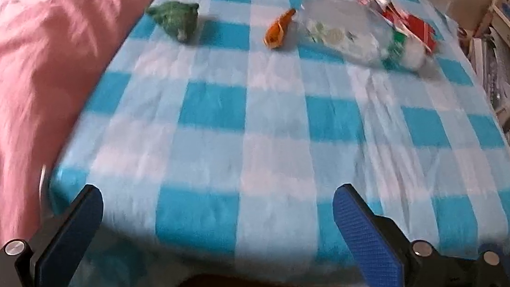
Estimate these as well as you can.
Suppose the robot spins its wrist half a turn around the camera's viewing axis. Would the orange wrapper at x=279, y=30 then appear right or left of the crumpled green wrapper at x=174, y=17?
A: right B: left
B
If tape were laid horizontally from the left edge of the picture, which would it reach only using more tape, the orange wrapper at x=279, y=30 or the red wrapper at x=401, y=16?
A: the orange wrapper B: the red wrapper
B
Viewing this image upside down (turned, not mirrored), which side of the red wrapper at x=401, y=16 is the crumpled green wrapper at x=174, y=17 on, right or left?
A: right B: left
A
